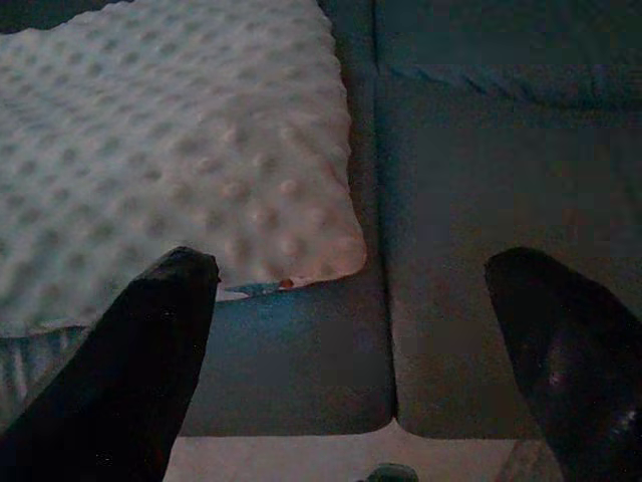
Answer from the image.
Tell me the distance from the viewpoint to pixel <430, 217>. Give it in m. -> 0.232
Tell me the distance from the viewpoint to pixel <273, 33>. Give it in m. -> 0.247
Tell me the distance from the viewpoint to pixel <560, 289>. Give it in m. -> 0.075
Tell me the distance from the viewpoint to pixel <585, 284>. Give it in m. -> 0.076
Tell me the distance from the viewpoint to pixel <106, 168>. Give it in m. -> 0.198
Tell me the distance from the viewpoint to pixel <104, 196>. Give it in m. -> 0.190
